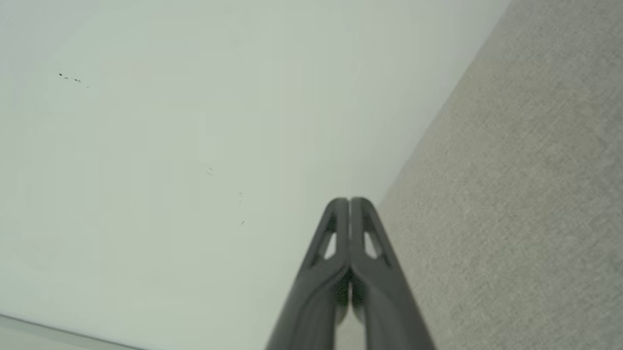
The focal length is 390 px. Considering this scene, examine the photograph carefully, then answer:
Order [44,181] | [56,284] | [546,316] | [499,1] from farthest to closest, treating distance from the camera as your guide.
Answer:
[56,284] → [44,181] → [499,1] → [546,316]

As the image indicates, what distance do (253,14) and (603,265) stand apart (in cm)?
54.2

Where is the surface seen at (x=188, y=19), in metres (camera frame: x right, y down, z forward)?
(-0.179, -0.229, 0.585)

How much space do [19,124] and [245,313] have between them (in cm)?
62.2

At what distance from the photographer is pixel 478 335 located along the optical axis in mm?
213

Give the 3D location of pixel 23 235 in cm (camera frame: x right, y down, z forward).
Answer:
(-62.5, 13.2, 87.2)

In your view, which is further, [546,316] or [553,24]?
[553,24]

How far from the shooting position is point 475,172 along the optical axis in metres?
0.277

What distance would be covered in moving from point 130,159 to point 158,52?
22.0 centimetres

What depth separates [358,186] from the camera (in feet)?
2.373

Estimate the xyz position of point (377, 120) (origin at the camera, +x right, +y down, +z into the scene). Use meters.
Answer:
(0.113, -0.093, 0.648)

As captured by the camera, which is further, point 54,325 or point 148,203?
point 54,325

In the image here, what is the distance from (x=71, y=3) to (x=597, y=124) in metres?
0.681

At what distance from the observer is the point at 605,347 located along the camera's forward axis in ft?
0.465

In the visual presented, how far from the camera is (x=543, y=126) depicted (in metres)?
0.222

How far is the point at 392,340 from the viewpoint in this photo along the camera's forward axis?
0.062 metres

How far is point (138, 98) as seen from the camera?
0.665m

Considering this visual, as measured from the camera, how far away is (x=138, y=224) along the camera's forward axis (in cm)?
82.5

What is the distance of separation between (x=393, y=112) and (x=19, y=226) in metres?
0.824

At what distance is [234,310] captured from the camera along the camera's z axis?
973 mm

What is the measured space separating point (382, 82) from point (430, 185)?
1.001ft

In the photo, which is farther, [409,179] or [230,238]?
[230,238]

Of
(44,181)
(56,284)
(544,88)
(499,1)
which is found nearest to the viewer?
(544,88)
